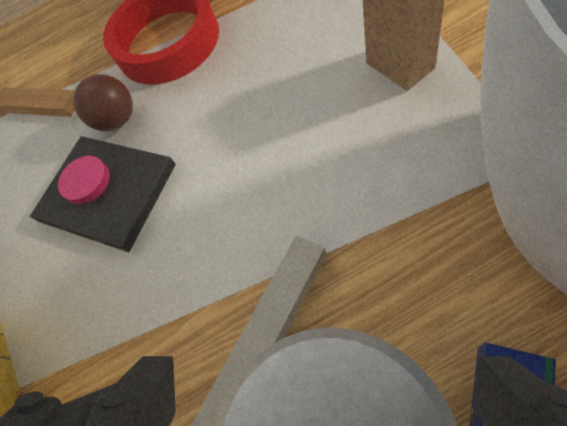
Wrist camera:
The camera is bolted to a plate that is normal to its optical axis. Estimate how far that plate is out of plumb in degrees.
Approx. 61 degrees.
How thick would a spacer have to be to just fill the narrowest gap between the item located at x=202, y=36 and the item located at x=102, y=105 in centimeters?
Approx. 2 cm.
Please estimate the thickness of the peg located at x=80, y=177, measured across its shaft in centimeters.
Approx. 4 cm.
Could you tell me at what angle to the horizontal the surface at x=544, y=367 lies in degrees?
Approx. 0 degrees.
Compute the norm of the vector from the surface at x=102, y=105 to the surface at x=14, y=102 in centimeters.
Approx. 12 cm.
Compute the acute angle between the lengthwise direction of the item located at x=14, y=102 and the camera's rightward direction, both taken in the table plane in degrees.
Approx. 13 degrees.
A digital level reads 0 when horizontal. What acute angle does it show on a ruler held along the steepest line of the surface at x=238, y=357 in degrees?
Approx. 0 degrees.
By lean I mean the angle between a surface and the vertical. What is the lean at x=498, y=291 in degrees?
Approx. 90 degrees.
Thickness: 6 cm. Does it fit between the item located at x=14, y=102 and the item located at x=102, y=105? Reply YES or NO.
NO.
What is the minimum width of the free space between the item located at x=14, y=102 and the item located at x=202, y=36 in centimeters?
Approx. 4 cm.
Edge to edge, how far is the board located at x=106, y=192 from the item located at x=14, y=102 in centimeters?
Approx. 4 cm.
